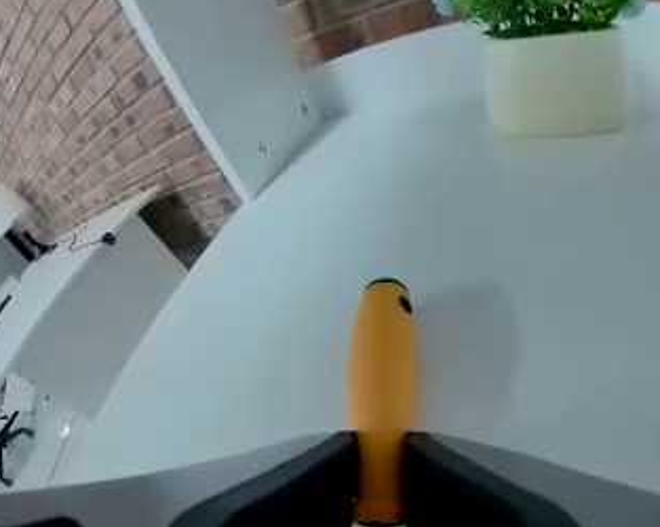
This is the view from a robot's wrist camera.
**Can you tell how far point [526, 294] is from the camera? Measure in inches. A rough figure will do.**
5in

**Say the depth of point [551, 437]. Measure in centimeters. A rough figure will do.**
8cm

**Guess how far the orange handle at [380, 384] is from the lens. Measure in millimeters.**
110mm

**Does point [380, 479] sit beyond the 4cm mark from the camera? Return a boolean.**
True

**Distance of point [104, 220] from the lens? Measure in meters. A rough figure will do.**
0.87m

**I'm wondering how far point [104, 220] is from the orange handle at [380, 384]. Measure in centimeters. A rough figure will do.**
104cm

